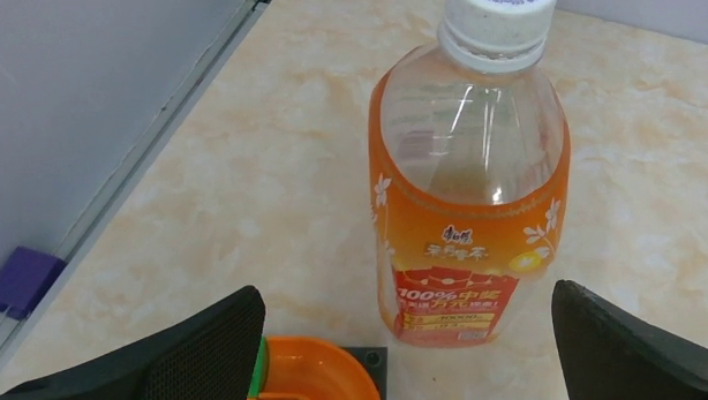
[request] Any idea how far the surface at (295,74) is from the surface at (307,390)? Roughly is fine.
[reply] Roughly 25 centimetres
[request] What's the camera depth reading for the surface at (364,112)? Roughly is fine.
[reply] Roughly 38 centimetres
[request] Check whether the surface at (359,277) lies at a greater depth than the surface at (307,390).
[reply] Yes
